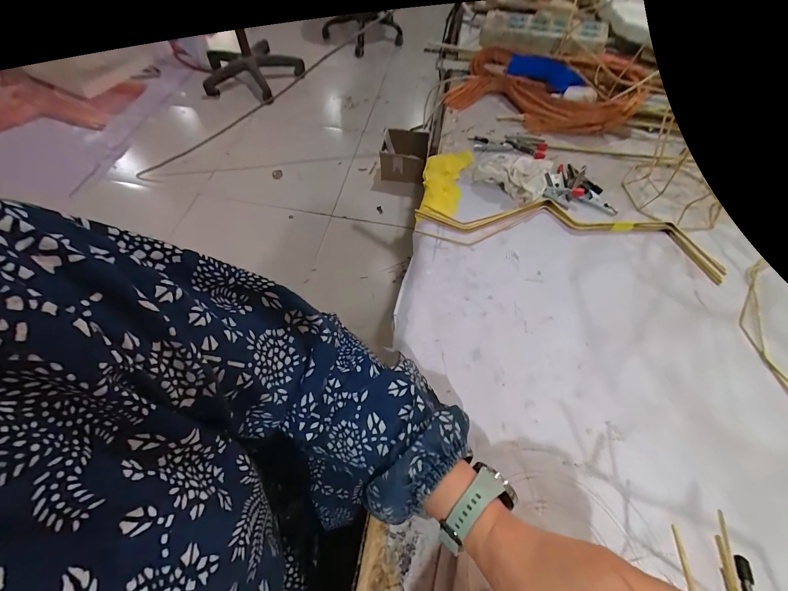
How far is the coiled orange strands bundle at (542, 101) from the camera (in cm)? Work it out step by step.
Edge pixels: (450, 89), (646, 98)
True size ≈ 35.8 cm
Size in pixels = √((646 - 450)² + (98 - 89)²) = 196 px
Focal length ≈ 340 px
Distance from the camera = focal length · true size / size in pixels = 340 · 35.8 / 196 = 62.1 cm
